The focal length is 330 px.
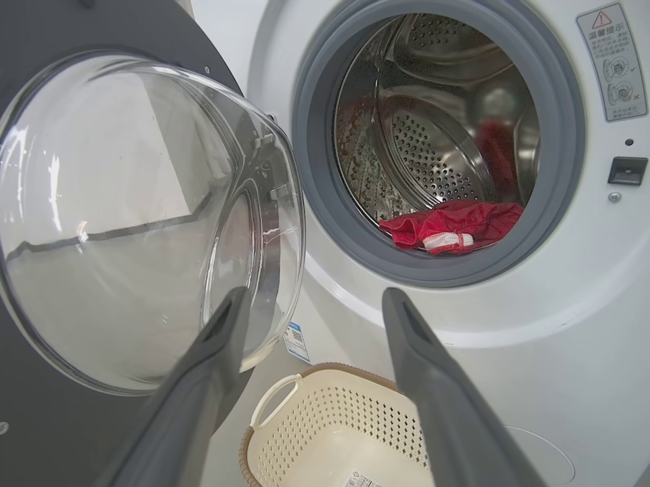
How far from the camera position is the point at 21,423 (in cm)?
16.6

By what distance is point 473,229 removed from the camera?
1.540 feet

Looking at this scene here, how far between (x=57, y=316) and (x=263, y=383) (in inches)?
21.43

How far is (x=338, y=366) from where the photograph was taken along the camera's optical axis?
0.526m

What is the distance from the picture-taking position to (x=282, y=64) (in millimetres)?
404

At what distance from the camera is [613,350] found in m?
0.302

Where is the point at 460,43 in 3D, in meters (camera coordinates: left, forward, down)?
(-0.213, 0.526, -0.315)

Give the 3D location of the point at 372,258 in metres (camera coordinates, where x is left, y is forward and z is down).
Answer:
(-0.064, 0.468, 0.022)

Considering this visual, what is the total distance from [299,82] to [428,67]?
298 mm

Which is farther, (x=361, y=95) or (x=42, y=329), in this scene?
(x=361, y=95)

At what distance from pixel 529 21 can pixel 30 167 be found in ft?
1.137

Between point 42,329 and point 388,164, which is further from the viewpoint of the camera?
point 388,164

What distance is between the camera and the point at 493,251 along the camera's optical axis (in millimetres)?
349

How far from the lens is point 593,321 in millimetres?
301

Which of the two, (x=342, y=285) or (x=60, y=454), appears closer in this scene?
(x=60, y=454)

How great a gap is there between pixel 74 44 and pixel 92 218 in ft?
0.357

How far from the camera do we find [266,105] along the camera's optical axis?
45.0cm

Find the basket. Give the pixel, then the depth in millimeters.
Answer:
(333,420), 557 millimeters
